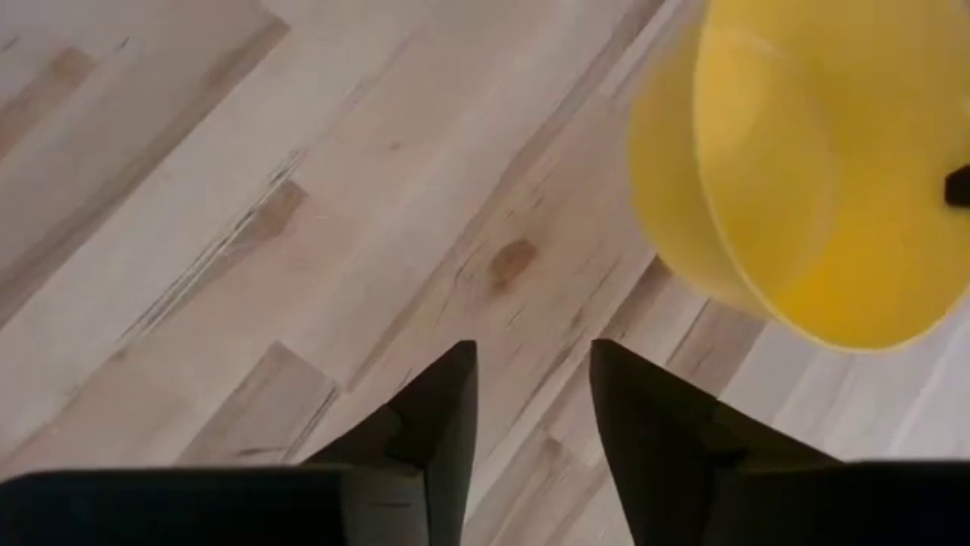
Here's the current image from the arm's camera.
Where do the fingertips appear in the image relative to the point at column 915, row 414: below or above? Above.
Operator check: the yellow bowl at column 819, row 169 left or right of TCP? Right.
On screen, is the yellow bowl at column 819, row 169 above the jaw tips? Yes.
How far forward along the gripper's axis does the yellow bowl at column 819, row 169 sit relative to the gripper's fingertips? Roughly 0.079 m.
